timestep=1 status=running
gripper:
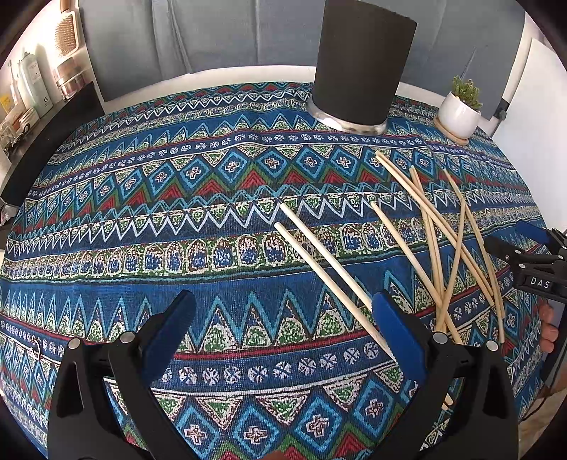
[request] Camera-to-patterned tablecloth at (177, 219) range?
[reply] about 16.0 cm
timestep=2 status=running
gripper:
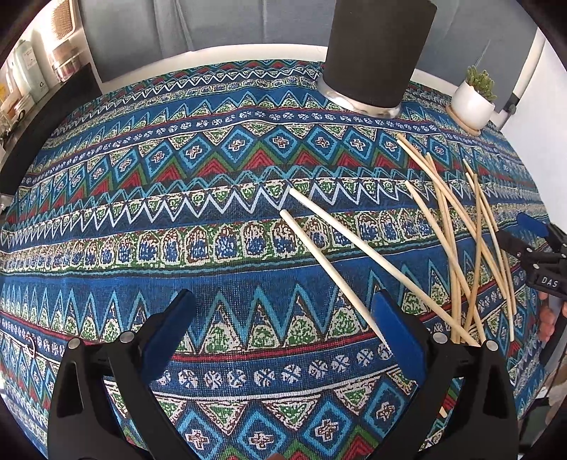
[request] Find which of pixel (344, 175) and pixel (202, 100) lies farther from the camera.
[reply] pixel (202, 100)
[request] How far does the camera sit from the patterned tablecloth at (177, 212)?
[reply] about 13.9 cm
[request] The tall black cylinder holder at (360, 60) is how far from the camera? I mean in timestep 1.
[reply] about 16.4 cm
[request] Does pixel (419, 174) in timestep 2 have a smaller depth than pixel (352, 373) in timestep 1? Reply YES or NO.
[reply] NO
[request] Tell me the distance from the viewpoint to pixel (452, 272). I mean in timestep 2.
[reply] about 12.8 cm
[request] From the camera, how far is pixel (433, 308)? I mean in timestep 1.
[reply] about 13.1 cm
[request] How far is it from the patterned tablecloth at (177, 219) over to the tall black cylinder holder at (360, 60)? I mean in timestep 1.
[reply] about 23.5 cm
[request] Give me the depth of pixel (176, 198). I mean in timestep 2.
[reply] about 14.4 cm
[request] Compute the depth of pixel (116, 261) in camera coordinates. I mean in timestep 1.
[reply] about 13.5 cm
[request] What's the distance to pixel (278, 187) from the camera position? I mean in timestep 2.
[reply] about 15.2 cm
